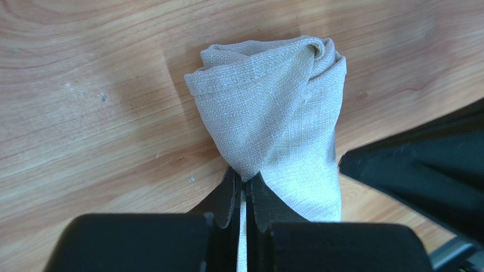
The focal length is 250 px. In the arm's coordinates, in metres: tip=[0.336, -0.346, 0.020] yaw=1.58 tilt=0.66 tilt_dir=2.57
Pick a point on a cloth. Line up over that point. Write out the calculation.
Cloth: at (266, 84)
Where the gripper would land: (239, 164)
Gap right in the image: about 0.001 m
Gap up in the image: about 0.053 m
Image right, in the arm's axes = (cos(yaw), sin(yaw)) = (cos(1.58), sin(1.58)) = (-0.009, 1.000)
Image up, in the arm's axes = (-sin(yaw), cos(yaw)) = (-1.000, -0.009)
Move = gap right * image right + gap up * image up = 0.001 * (-0.009, 1.000) + 0.053 * (-1.000, -0.009) = (-0.053, 0.001) m
New position = tip + move = (0.336, -0.346) + (-0.053, 0.001) = (0.283, -0.345) m
Length of the move = sqrt((-0.053)^2 + 0.001^2) = 0.053 m
Lined up to begin with (within 0.02 m)? 0.053 >= 0.02, so no
